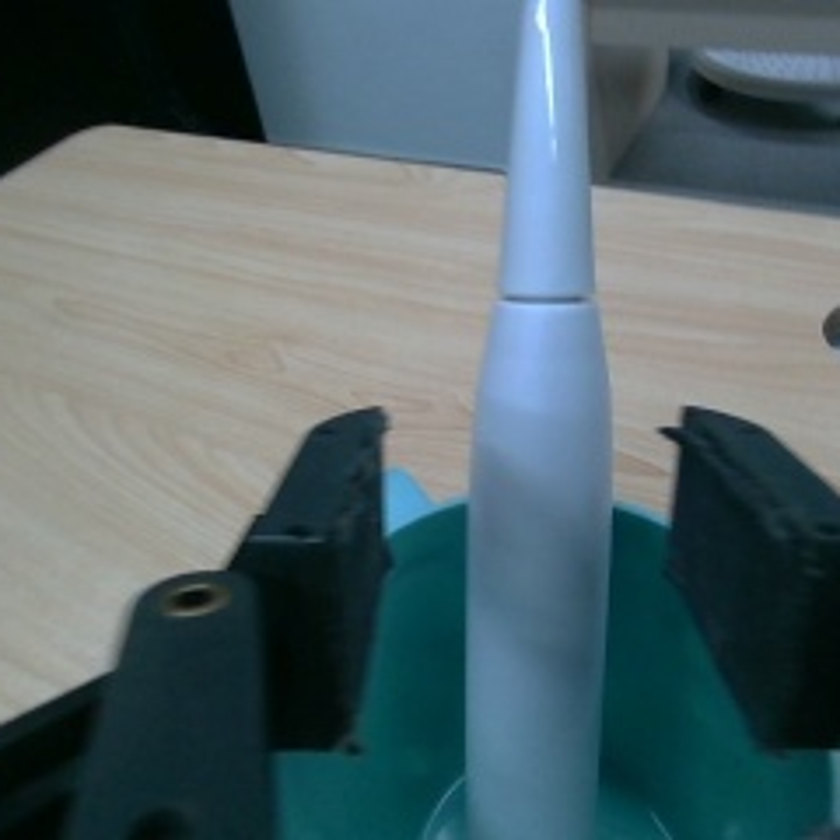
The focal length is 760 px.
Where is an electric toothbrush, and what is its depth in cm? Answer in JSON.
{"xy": [544, 425], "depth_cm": 11.6}
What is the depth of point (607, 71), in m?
1.41
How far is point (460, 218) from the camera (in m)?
0.41
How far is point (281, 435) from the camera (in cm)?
30.7
